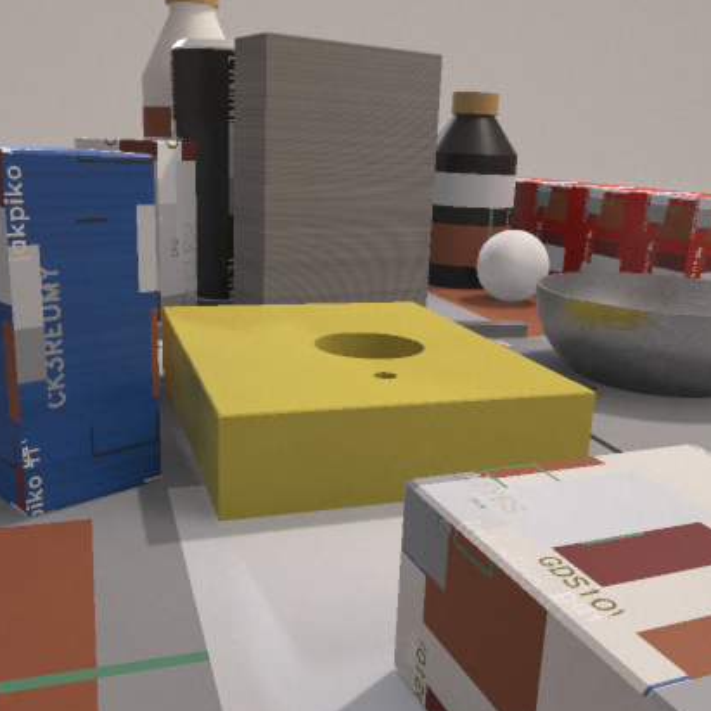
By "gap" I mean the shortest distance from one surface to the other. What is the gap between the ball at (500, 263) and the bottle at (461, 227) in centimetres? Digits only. 1.9
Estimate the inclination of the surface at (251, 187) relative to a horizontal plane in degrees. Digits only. 90
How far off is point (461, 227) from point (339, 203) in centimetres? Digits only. 13.9
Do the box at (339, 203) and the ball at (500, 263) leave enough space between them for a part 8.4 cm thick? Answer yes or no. No.
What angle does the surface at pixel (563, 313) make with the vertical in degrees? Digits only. 8
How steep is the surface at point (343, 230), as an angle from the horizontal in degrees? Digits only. 90
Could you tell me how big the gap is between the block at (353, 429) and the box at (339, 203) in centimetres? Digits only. 7.6
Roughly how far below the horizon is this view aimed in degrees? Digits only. 14
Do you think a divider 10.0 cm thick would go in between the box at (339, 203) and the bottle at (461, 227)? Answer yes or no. No.
